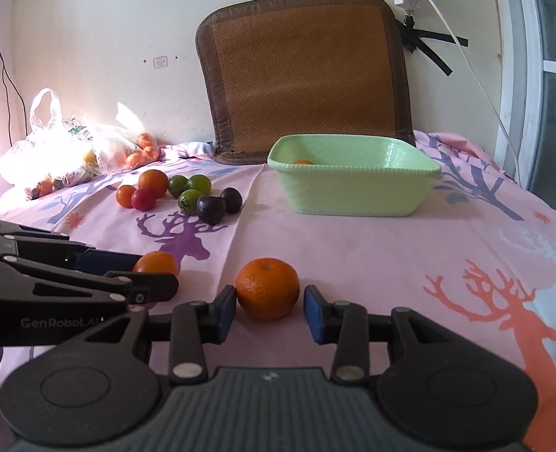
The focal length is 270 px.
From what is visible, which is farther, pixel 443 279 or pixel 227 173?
pixel 227 173

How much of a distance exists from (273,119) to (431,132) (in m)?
0.327

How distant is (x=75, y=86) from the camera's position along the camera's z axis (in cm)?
48.5

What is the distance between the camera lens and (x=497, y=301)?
14.6 centimetres

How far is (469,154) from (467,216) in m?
0.298

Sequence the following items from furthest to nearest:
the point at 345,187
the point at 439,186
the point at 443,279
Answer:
the point at 439,186 > the point at 345,187 > the point at 443,279

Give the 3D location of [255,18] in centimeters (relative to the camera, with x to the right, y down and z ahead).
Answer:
(-3.8, -38.1, 40.0)

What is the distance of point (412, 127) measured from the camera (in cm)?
46.7

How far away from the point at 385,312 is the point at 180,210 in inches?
8.53

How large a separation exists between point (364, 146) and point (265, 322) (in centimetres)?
29.8

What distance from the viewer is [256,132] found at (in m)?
0.514

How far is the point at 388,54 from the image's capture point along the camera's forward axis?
0.405 m

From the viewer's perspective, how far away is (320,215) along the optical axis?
0.866 feet

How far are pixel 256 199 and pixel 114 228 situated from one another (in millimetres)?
162

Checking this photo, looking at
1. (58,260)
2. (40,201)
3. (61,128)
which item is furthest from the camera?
(61,128)

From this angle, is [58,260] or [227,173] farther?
[227,173]

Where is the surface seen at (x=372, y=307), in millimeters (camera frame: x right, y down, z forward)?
(59, 51, 160)

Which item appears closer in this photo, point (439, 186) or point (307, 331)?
point (307, 331)

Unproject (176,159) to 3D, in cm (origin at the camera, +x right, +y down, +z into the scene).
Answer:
(-20.8, -13.7, 52.8)

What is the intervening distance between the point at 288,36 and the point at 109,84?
0.416m

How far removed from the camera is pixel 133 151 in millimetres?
485

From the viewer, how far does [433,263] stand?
0.190 metres

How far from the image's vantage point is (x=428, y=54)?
15.94 inches
